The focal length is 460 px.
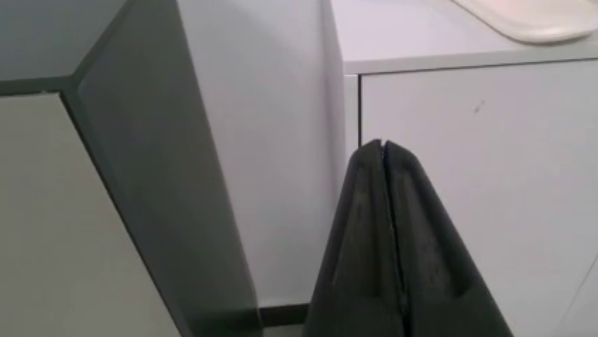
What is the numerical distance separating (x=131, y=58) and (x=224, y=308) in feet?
1.405

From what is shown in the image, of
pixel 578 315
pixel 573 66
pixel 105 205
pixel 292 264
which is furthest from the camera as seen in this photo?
pixel 292 264

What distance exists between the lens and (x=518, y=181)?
15.66 inches

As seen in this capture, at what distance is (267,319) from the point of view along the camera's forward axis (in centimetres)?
102.5

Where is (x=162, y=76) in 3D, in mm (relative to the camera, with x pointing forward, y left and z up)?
(532, 149, 102)

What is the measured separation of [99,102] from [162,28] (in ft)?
0.630

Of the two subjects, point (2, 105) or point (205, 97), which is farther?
point (205, 97)

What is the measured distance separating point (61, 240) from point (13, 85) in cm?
15.7

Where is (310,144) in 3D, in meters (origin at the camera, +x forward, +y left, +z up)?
(0.739, -0.022, 0.038)

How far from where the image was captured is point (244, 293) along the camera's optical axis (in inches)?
34.65

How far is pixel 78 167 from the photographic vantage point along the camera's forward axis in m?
0.391

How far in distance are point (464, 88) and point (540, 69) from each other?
0.059 metres

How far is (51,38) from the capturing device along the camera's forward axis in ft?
1.315

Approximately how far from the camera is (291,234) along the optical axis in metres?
0.868

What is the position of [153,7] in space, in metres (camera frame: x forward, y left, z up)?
(0.519, 0.156, 0.174)

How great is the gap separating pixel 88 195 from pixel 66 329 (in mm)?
212

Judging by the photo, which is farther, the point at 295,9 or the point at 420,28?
the point at 295,9

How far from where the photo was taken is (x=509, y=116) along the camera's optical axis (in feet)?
1.169

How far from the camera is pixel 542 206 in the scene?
1.375ft

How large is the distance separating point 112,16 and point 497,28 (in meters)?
0.330

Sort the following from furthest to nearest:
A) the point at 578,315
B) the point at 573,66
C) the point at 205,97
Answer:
the point at 205,97 → the point at 578,315 → the point at 573,66

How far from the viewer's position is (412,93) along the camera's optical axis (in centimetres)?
34.5

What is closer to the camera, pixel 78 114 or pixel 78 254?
pixel 78 114
